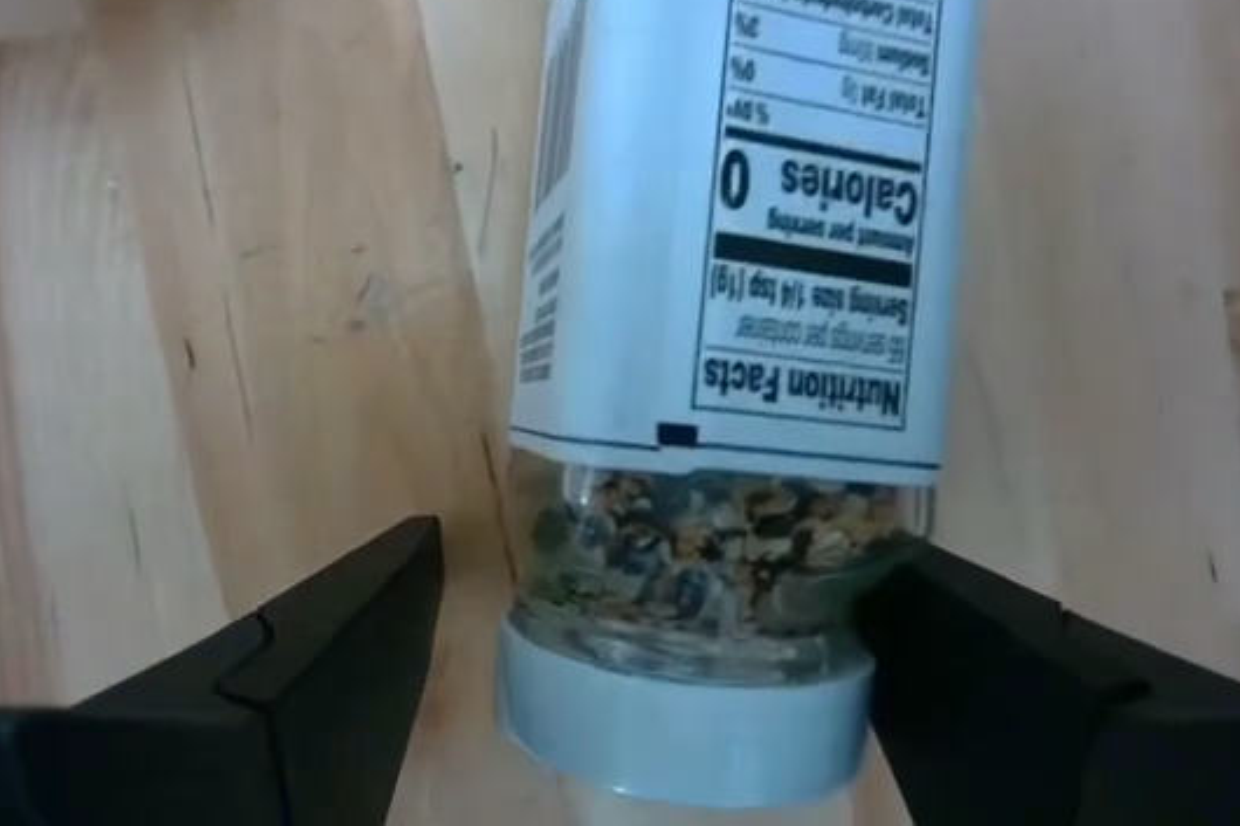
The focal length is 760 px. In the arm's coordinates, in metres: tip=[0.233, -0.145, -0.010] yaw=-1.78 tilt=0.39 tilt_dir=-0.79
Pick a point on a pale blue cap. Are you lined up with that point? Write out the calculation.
Pale blue cap: at (686, 738)
Spot straight below the gripper: (633, 543)
Error right in the image ≈ -0.007 m (measured in the arm's xy plane; from this camera angle, the point appears right of the landing spot)
Error up in the image ≈ -0.011 m
Image right, in the arm's axes = (cos(yaw), sin(yaw)) = (cos(-1.78), sin(-1.78)) = (-0.208, -0.978)
Image up, in the arm's axes = (-sin(yaw), cos(yaw)) = (0.978, -0.208)
Move = error right * image right + error up * image up = -0.007 * (-0.208, -0.978) + (-0.011) * (0.978, -0.208) = (-0.009, 0.009) m
Goal = tip + move = (0.233, -0.145) + (-0.009, 0.009) = (0.224, -0.136) m
Distance to move = sqrt((-0.009)^2 + 0.009^2) = 0.013 m
Lined up (within 0.02 m)? 0.013 < 0.02, so yes
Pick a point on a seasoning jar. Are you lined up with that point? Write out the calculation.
Seasoning jar: at (745, 291)
Spot straight below the gripper: (633, 543)
Error right in the image ≈ -0.001 m
Error up in the image ≈ 0.032 m
Image right, in the arm's axes = (cos(yaw), sin(yaw)) = (cos(-1.78), sin(-1.78)) = (-0.208, -0.978)
Image up, in the arm's axes = (-sin(yaw), cos(yaw)) = (0.978, -0.208)
Move = error right * image right + error up * image up = -0.001 * (-0.208, -0.978) + 0.032 * (0.978, -0.208) = (0.032, -0.006) m
Goal = tip + move = (0.233, -0.145) + (0.032, -0.006) = (0.265, -0.151) m
Distance to move = sqrt(0.032^2 + (-0.006)^2) = 0.033 m
Lined up (within 0.02 m)? 0.033 >= 0.02, so no
